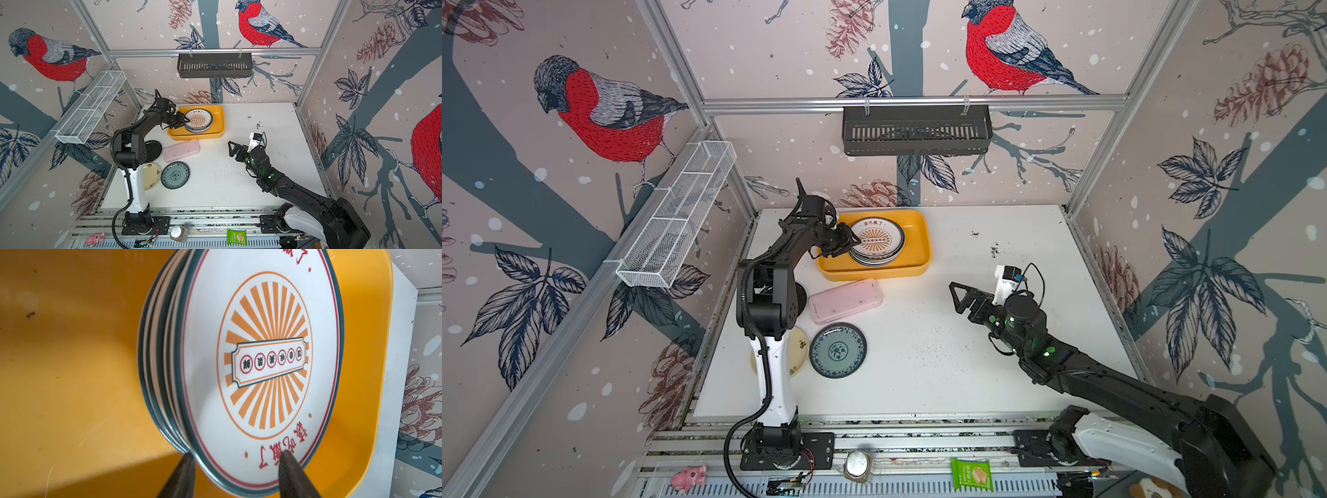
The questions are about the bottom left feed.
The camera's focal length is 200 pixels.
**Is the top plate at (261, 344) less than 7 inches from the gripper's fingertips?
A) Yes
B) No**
A) Yes

